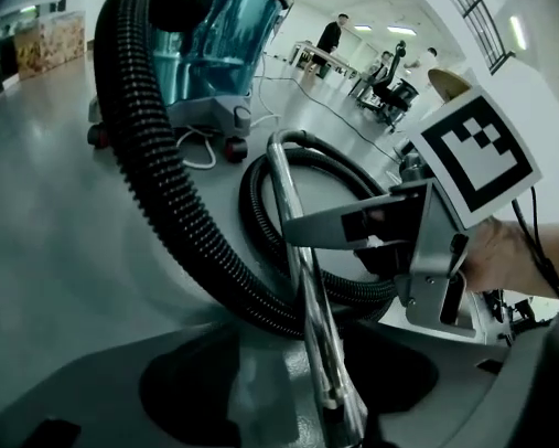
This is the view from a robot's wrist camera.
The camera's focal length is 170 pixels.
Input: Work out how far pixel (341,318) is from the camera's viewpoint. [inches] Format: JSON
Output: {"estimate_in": 8.8}
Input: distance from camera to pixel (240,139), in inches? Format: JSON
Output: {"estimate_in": 13.1}
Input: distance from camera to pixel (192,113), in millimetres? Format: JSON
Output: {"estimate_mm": 271}
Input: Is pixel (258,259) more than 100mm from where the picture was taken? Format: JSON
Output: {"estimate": true}
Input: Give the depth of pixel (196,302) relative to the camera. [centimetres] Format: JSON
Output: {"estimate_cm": 18.9}
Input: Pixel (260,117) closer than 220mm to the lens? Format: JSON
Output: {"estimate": false}
